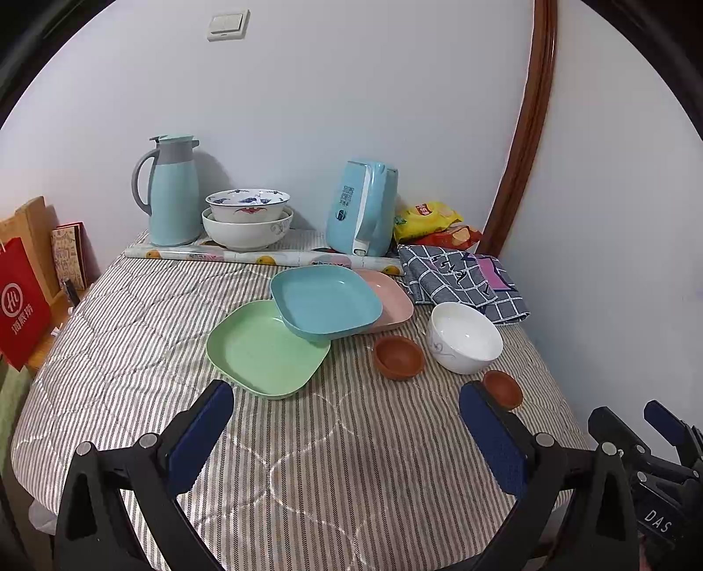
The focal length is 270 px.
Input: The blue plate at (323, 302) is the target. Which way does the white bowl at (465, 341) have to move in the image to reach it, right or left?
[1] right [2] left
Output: [2] left
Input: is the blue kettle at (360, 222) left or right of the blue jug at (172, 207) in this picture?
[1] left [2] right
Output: [2] right
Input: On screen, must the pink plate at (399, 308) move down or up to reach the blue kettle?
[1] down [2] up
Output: [2] up
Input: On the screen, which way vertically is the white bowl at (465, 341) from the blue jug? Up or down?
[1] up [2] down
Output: [2] down
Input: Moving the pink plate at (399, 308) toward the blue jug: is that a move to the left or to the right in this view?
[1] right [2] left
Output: [2] left
